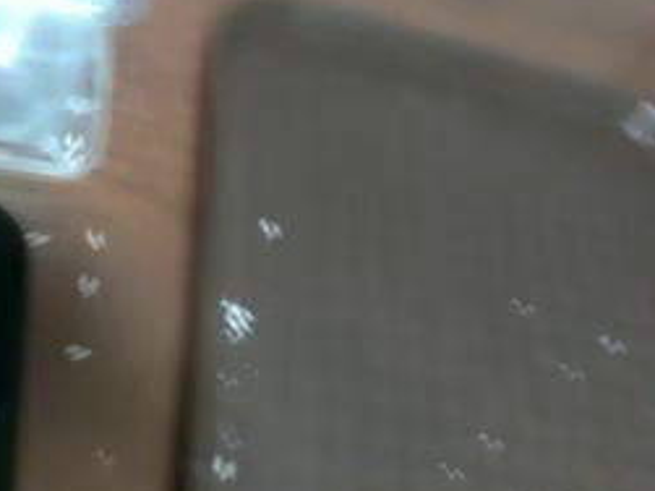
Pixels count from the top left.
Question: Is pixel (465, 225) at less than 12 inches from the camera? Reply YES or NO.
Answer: NO

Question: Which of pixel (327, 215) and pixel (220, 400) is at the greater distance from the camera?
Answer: pixel (327, 215)

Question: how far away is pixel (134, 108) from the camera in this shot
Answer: 15.6 inches

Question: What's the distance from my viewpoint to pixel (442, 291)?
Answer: 16.5 inches

